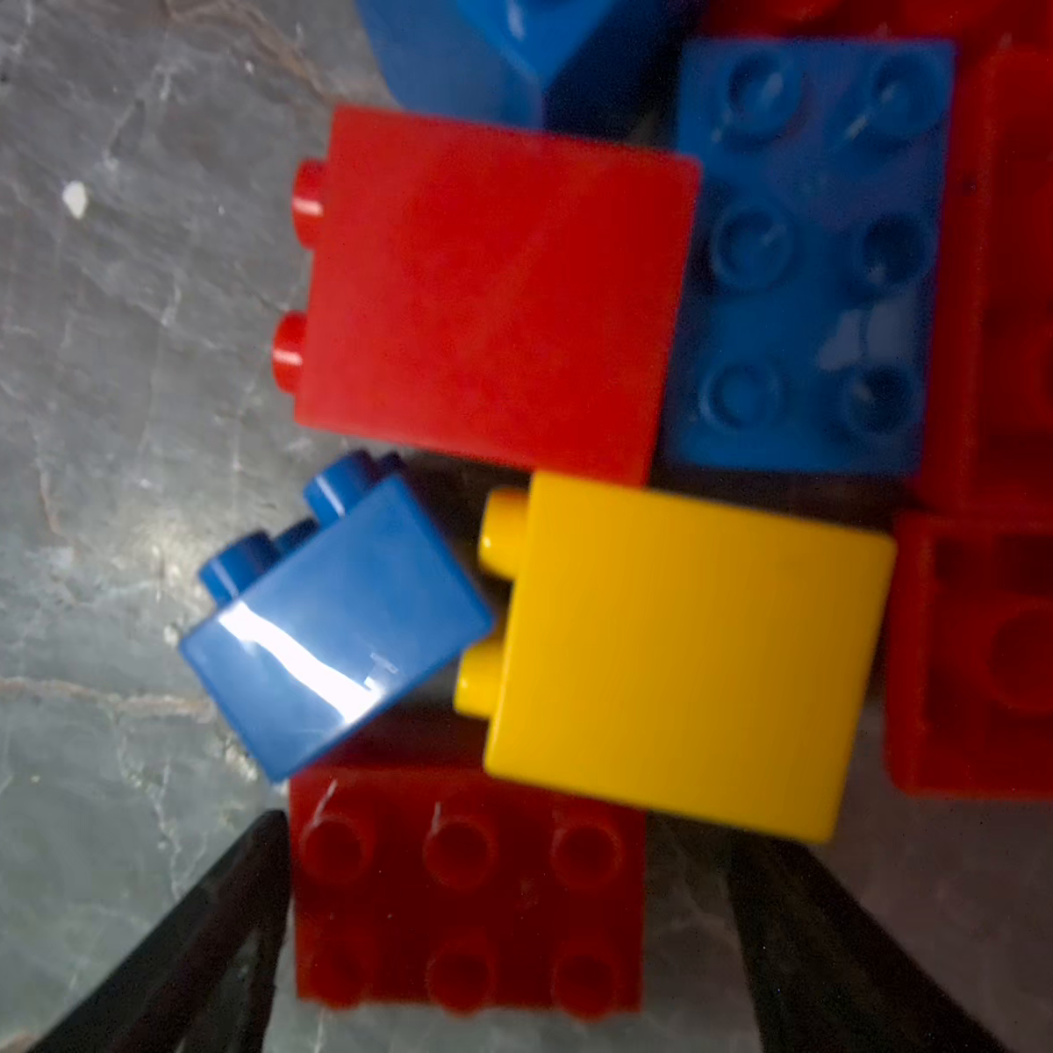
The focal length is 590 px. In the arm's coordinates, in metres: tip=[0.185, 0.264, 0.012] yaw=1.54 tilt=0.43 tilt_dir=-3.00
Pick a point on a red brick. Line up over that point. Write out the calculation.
Red brick: pixel (462, 897)
Going straight down, the gripper lands at: (507, 853)
Error right in the image ≈ -0.004 m
Error up in the image ≈ 0.004 m
Image right, in the arm's axes = (cos(yaw), sin(yaw)) = (cos(1.54), sin(1.54)) = (0.031, 1.000)
Image up, in the arm's axes = (-sin(yaw), cos(yaw)) = (-1.000, 0.031)
Move = error right × image right + error up × image up = -0.004 × (0.031, 1.000) + 0.004 × (-1.000, 0.031) = (-0.004, -0.004) m
New position = tip + move = (0.185, 0.264) + (-0.004, -0.004) = (0.181, 0.260) m
Distance to move = √((-0.004)² + (-0.004)²) = 0.006 m
Lined up already (within 0.02 m)? 0.006 < 0.02, so yes
